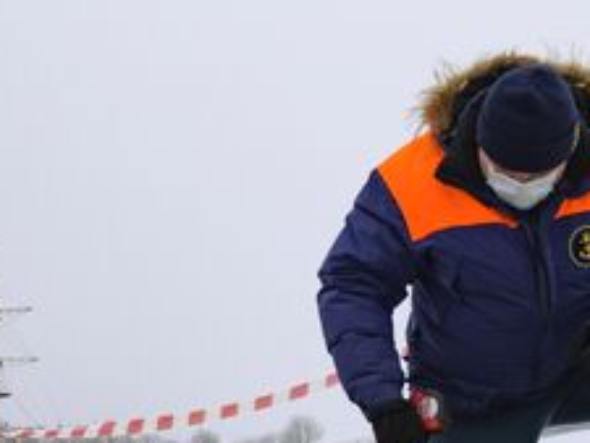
The width of the dark blue knit hat near (528, 119) is 0.22 m.
From the lens, the dark blue knit hat near (528, 119) is about 3.48 m away.
